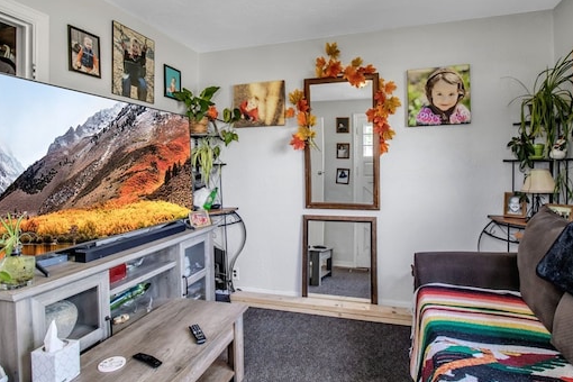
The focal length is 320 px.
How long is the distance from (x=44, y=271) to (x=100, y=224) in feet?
1.28

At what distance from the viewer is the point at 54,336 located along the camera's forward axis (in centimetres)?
119

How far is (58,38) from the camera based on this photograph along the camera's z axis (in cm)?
183

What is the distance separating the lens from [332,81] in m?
2.65

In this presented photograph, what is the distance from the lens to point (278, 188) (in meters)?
2.89

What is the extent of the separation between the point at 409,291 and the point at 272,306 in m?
1.14

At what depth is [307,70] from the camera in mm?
2732

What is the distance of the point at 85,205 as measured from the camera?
1683 mm

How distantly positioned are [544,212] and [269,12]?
214 cm

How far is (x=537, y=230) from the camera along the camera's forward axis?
1.50 metres

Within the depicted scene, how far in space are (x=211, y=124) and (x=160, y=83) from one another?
578 millimetres

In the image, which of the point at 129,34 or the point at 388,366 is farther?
the point at 129,34

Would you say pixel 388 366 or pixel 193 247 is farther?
pixel 193 247

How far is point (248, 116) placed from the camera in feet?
9.35

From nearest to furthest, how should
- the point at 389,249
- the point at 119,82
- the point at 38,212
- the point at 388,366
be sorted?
1. the point at 38,212
2. the point at 388,366
3. the point at 119,82
4. the point at 389,249

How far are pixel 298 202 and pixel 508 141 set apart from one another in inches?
67.7

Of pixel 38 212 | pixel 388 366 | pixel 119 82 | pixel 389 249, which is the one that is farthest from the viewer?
pixel 389 249

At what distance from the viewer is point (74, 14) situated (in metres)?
1.90

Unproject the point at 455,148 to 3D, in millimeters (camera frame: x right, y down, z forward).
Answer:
(1328, -335, 2433)

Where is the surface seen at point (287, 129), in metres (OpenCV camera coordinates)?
(0.01, -0.56, 2.83)

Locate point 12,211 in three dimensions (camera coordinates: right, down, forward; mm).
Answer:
(-1142, 83, 1353)

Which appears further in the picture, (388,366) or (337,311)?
(337,311)

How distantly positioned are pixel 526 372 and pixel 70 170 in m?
2.05
